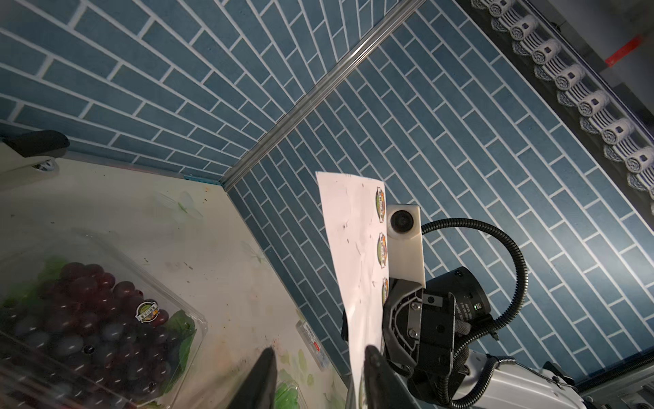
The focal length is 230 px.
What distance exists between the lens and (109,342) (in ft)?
0.717

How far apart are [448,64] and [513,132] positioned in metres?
0.244

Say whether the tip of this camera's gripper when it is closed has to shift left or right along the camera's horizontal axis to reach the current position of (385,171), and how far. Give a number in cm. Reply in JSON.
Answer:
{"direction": "right", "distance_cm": 19.4}

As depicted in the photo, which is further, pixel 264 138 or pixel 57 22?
pixel 264 138

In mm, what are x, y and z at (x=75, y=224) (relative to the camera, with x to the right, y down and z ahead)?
(-351, 6, 329)

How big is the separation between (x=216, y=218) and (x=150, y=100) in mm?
285

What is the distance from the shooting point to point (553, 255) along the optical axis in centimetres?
58.1

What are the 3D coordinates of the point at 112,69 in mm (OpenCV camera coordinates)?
(-314, -213, 347)

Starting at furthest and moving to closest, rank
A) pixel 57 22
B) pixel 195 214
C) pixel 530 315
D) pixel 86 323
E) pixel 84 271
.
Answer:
pixel 530 315
pixel 195 214
pixel 57 22
pixel 84 271
pixel 86 323

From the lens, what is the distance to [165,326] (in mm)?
273

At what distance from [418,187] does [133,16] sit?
0.663m

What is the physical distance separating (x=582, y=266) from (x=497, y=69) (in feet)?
1.685

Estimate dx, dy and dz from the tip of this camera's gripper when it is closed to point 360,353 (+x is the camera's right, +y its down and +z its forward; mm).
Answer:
(17, 3, 2)

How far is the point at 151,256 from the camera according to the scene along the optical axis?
0.399m

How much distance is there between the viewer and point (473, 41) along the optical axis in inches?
24.46

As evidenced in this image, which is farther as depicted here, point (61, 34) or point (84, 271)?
point (61, 34)

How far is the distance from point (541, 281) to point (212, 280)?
2.636ft

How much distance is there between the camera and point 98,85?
1.156ft

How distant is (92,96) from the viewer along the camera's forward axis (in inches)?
14.06

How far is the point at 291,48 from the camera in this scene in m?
0.525

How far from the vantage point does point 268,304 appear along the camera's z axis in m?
0.591

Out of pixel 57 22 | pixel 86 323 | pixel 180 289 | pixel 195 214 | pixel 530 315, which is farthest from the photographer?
pixel 530 315

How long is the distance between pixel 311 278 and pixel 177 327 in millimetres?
486

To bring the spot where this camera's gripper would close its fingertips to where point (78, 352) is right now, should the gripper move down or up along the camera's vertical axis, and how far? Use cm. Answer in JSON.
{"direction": "down", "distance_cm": 5.6}

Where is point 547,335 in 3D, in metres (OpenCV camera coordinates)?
(0.588, 0.279, 0.588)

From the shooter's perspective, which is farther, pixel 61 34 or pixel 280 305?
pixel 280 305

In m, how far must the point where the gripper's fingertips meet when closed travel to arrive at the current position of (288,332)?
0.553
